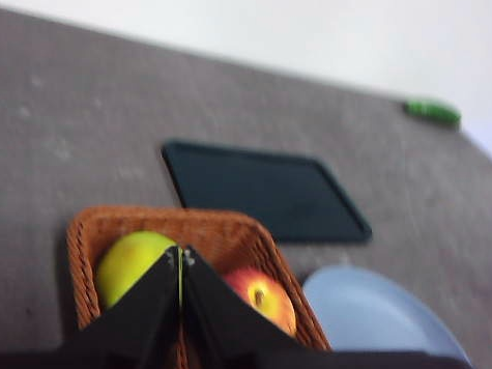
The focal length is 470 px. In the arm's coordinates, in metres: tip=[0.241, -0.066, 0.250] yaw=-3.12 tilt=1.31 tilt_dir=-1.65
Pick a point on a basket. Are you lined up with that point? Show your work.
Basket: pixel (235, 229)
Where the gripper would land if it went straight down: below the picture
Offset right in the picture ≈ 0.126 m
Offset up in the picture ≈ 0.237 m
Picture right, in the arm's axes = (cos(yaw), sin(yaw)) = (cos(-3.12), sin(-3.12)) = (-1.000, -0.022)
Picture up, in the arm's axes = (-sin(yaw), cos(yaw)) = (0.022, -1.000)
Move = offset right × picture right + offset up × picture up = 0.126 × (-1.000, -0.022) + 0.237 × (0.022, -1.000) = (-0.121, -0.240) m
New position = tip + move = (0.241, -0.066) + (-0.121, -0.240) = (0.120, -0.306) m
Length of the move = √((-0.121)² + (-0.240)²) = 0.269 m
Lined up (within 0.02 m)? 0.269 ≥ 0.02, so no
